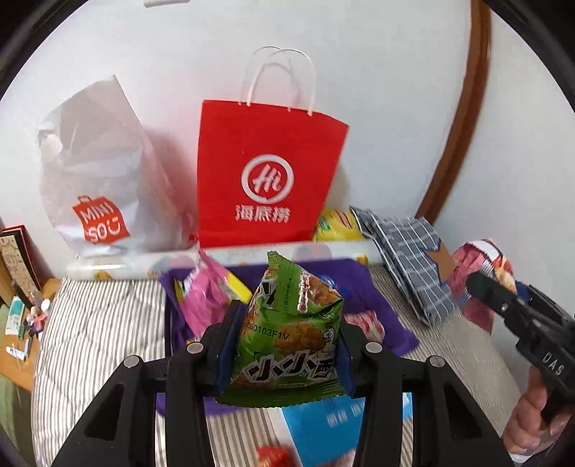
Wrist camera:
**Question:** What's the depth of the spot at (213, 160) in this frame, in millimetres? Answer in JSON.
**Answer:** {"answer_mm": 300}

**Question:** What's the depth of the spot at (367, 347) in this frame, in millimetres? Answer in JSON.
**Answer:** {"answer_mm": 76}

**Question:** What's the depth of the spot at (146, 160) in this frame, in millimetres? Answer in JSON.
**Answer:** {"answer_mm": 260}

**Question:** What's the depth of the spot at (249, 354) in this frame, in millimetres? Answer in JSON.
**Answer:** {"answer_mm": 78}

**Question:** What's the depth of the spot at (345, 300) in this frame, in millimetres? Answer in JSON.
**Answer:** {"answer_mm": 364}

